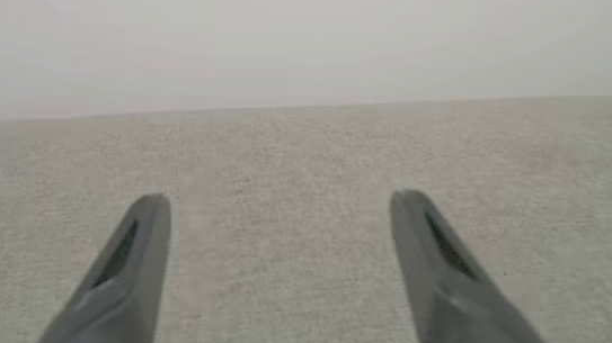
From where this photo was taken, how far away is the surface at (567, 339)? Use a full sentence.
Answer: Along the camera's viewing axis, the surface at (567, 339) is 0.228 metres out.
Please give distance of the surface at (567, 339) from the surface at (511, 151). Use a full sentence.
Answer: The Euclidean distance from the surface at (567, 339) to the surface at (511, 151) measures 0.145 metres.
Roughly how much farther back than the surface at (538, 214) is the surface at (511, 151)? Use a full sentence.
Answer: Depth-wise, the surface at (511, 151) exceeds the surface at (538, 214) by 0.054 metres.
